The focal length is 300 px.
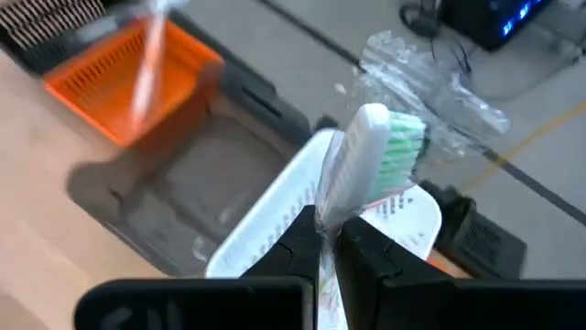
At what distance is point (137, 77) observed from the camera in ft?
1.23

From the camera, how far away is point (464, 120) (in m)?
1.65

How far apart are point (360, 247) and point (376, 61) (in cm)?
183.0

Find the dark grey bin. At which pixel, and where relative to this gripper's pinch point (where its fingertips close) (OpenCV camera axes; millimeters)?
(175, 196), offset (-144, 16, 221)

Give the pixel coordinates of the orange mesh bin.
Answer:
(111, 77)

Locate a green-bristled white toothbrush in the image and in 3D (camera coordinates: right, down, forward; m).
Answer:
[366, 159], at (0.019, -0.002, 0.077)

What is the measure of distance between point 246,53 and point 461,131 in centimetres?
123.8

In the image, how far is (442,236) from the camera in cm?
36.1

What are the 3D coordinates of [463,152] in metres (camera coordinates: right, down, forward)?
(0.891, -0.070, 1.546)

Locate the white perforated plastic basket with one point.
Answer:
(276, 230)

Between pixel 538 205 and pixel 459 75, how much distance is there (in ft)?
2.81

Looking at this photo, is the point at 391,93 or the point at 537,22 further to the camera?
the point at 537,22

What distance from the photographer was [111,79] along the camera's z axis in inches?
13.80

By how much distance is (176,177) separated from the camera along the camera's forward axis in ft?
1.12

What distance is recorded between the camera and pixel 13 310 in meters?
0.26

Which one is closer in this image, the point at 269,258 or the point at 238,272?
the point at 269,258

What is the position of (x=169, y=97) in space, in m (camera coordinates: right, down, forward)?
(-0.159, -0.087, 0.378)

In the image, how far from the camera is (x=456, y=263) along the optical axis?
359 millimetres

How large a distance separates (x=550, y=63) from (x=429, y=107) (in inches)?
46.76

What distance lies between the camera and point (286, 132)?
350 millimetres

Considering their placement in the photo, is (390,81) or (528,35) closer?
(390,81)
